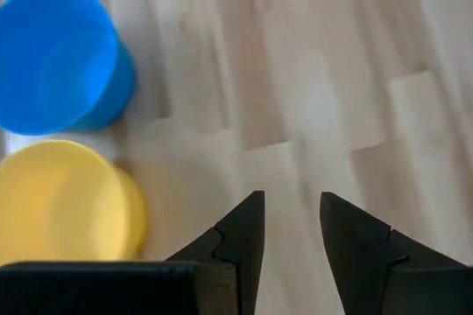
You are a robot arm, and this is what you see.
> In the wrist view, how should the gripper be shifted to sit in line with the blue bowl at pixel x=61, y=70? I need it in centimeters.
20.2 to the left / 4.6 up
> Along the line the hand is pointing, how far ahead of the fingertips does the blue bowl at pixel x=61, y=70 lie? I need it in centimeters. Leave out the unit.
17.4
> How far does the hand have to reach forward to get level with the yellow bowl at pixel x=66, y=205? I need it in centimeters. Leave out the unit.
11.6
> Relative to the gripper, how far over to the left or right is the yellow bowl at pixel x=66, y=205? I need it in centimeters.
18.5 to the left
